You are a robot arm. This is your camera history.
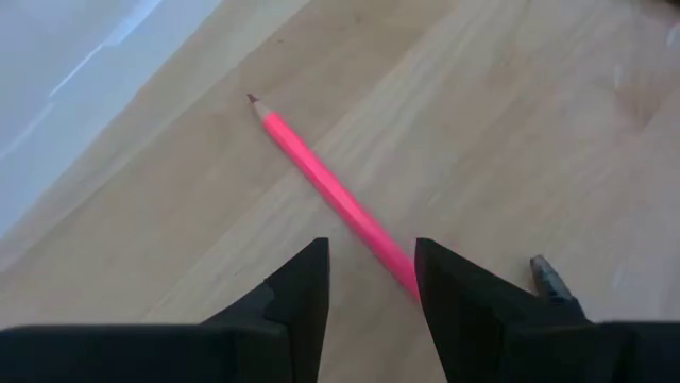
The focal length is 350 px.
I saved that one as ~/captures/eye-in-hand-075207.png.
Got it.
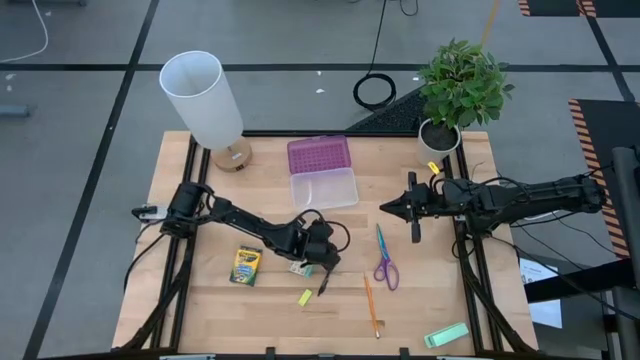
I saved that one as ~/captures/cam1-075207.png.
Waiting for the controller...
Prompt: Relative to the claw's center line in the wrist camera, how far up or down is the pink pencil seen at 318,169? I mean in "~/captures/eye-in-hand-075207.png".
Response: up 2.1 cm

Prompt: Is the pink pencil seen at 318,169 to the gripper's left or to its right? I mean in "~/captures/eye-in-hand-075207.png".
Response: left

